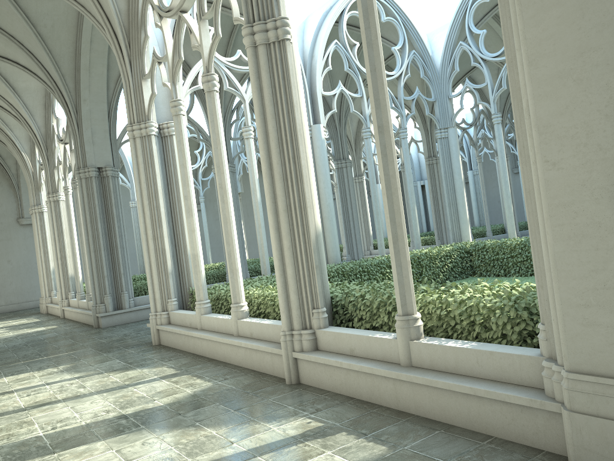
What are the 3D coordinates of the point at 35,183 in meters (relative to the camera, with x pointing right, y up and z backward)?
(-10.27, 1.78, -20.12)

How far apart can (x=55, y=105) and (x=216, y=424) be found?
14.6 m

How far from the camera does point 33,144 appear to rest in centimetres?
1984

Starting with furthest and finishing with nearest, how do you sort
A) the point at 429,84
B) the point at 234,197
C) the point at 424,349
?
the point at 234,197
the point at 429,84
the point at 424,349

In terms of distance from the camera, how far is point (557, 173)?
320cm

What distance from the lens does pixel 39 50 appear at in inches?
505

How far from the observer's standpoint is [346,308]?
625cm

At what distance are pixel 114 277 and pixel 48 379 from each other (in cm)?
606

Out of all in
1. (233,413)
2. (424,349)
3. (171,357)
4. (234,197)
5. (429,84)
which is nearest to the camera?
(424,349)

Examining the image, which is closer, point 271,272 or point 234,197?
point 234,197

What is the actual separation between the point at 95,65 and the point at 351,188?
8881mm

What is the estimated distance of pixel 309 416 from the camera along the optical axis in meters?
4.79

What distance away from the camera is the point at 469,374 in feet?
13.7

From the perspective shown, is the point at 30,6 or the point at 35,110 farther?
the point at 35,110

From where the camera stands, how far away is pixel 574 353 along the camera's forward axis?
3.23m

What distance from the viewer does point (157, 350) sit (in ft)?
29.9

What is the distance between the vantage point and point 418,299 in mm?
5249

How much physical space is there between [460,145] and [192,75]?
48.2 ft

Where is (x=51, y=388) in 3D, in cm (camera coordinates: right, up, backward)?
(-350, -216, -728)

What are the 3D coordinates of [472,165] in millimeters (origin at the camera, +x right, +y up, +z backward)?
(9240, 3592, -29636)

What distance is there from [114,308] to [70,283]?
4.50 m

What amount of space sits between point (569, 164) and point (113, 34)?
893cm

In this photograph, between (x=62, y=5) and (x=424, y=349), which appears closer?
(x=424, y=349)
